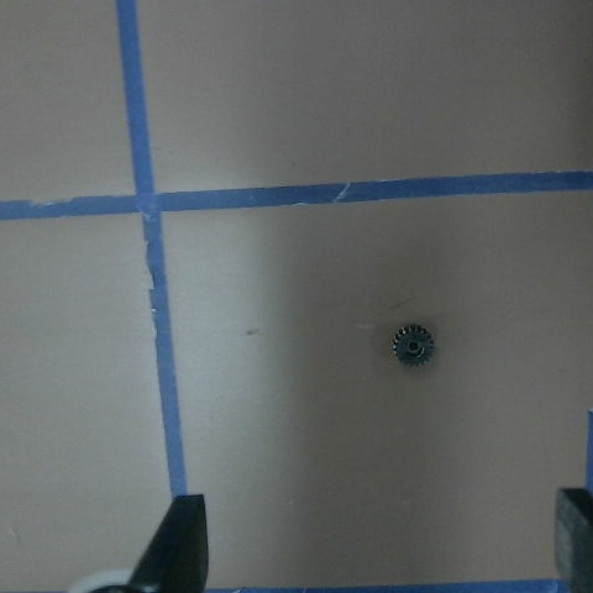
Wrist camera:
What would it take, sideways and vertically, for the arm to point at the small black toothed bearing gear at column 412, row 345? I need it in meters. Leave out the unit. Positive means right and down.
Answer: 0.030, -0.014
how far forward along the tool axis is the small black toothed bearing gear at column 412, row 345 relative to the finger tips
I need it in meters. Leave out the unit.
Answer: 0.156
